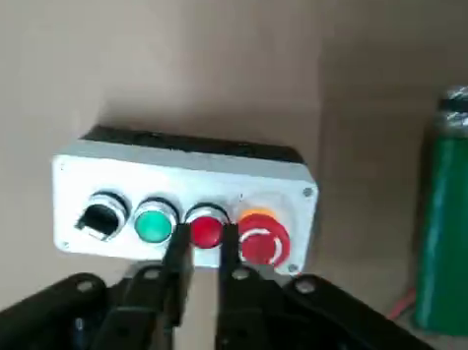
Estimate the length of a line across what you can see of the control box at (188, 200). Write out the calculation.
True size: about 16.9 cm
Endpoints: (53, 186), (313, 214)
Size in pixels = sqrt((313 - 53)^2 + (214 - 186)^2) = 262 px
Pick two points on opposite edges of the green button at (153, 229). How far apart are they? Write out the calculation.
True size: about 2.0 cm
Endpoints: (153, 211), (153, 242)
Size in pixels = 242 - 211 = 31 px
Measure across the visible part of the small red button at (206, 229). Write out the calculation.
True size: about 2.0 cm
Endpoints: (206, 216), (206, 248)
Size in pixels = 248 - 216 = 32 px
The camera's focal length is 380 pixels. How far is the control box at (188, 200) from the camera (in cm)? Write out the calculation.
Distance = focal length * true size / size in pixels = 380 * 16.9 / 262 = 24.5 cm
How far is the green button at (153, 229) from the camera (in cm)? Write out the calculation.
Distance = focal length * true size / size in pixels = 380 * 2.0 / 31 = 24.5 cm
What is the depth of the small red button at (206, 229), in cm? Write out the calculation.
Distance = focal length * true size / size in pixels = 380 * 2.0 / 32 = 23.8 cm
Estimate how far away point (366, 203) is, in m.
0.318
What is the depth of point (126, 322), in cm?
8.1
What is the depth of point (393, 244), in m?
0.327
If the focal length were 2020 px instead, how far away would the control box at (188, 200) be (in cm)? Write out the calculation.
Distance = focal length * true size / size in pixels = 2020 * 16.9 / 262 = 130.3 cm
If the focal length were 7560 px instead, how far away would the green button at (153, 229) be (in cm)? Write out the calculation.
Distance = focal length * true size / size in pixels = 7560 * 2.0 / 31 = 487.7 cm
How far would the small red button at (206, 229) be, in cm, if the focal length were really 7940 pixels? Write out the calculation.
Distance = focal length * true size / size in pixels = 7940 * 2.0 / 32 = 496.2 cm
